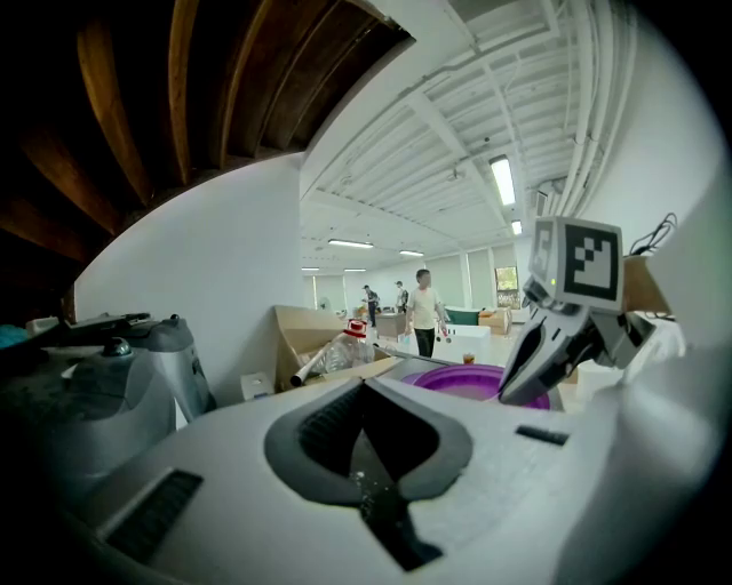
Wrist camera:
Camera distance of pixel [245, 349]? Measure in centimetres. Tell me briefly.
Roughly 104 centimetres.
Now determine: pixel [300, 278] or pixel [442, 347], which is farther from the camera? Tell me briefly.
Pixel [442, 347].
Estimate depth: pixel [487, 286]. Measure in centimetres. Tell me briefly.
Around 455 centimetres.
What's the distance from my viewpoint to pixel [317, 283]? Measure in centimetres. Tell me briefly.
528 centimetres or so.
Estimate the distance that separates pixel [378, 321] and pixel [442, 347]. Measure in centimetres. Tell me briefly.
Around 231 centimetres, point to point.
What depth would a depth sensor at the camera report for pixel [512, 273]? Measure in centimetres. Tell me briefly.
414 centimetres or so.
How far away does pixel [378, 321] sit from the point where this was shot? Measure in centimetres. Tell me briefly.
494 centimetres or so.
